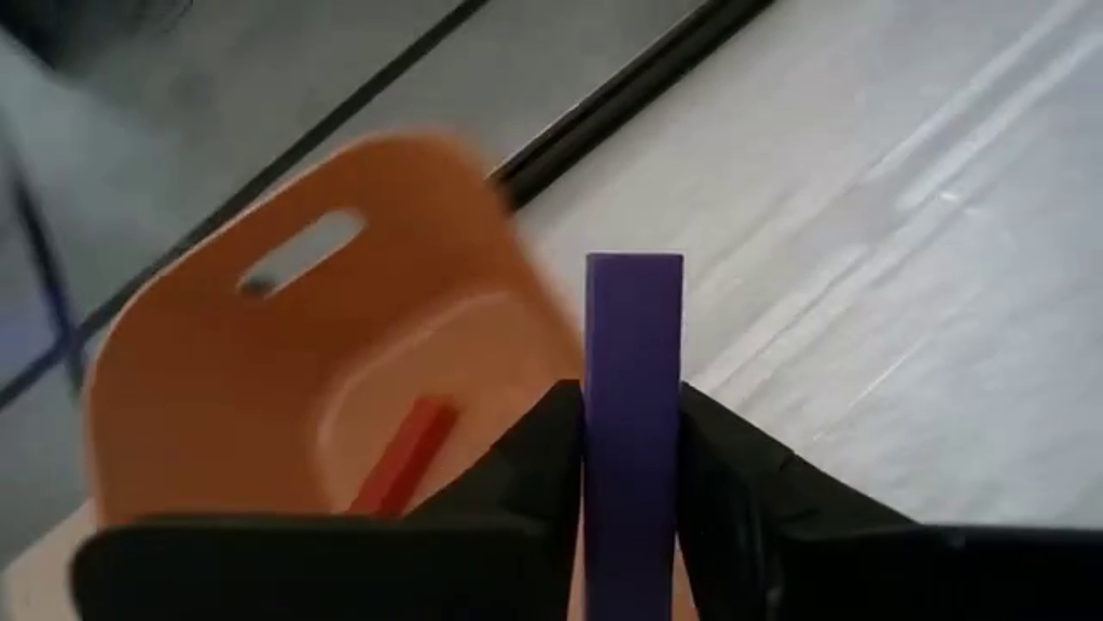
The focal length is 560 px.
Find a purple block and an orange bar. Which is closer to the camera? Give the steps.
Purple block: pixel (633, 282), depth ≈ 8.3 cm
Orange bar: pixel (388, 489), depth ≈ 28.0 cm
Depths: 8.3 < 28.0
Closer: purple block
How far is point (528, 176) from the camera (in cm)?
33.7
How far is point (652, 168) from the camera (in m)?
0.328
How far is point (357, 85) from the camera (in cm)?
165.0
